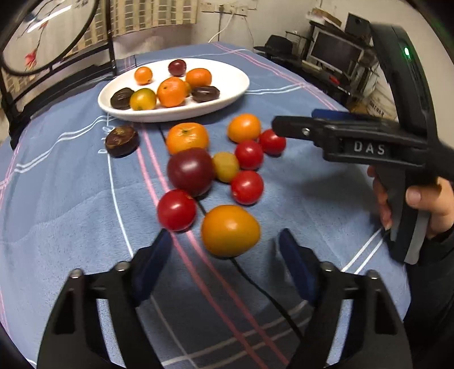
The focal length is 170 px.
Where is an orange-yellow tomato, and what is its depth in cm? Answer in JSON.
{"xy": [230, 230], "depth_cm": 10.4}
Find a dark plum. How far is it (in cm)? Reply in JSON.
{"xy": [191, 172], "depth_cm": 13.0}
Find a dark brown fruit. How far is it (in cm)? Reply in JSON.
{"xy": [122, 141], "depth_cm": 16.1}
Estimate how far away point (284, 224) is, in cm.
14.4
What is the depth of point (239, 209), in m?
0.12
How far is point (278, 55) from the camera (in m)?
0.86
